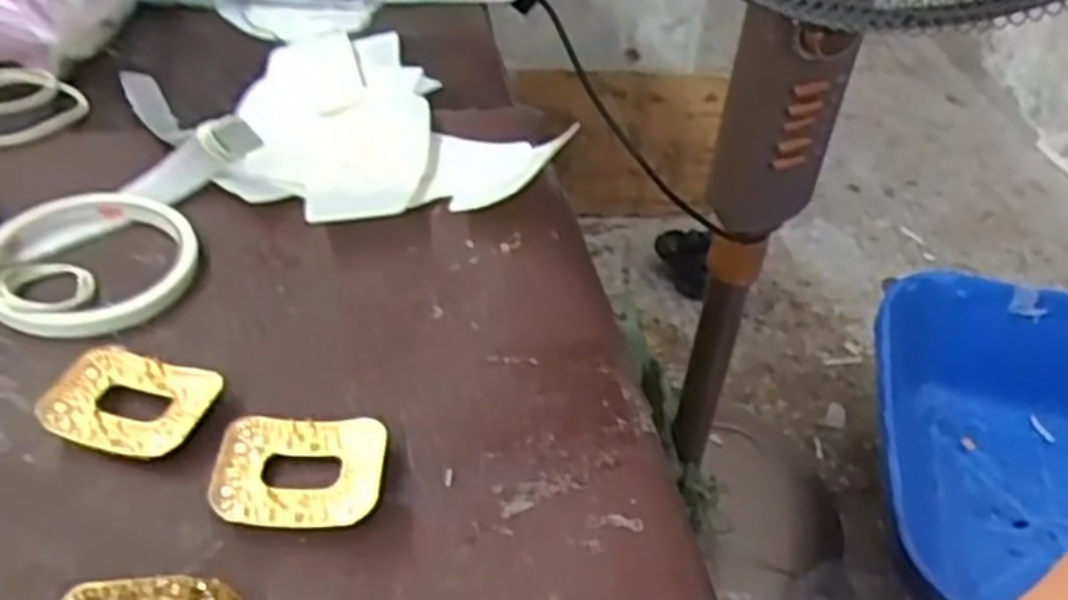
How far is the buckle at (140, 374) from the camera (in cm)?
37.4
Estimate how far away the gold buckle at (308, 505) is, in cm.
34.9
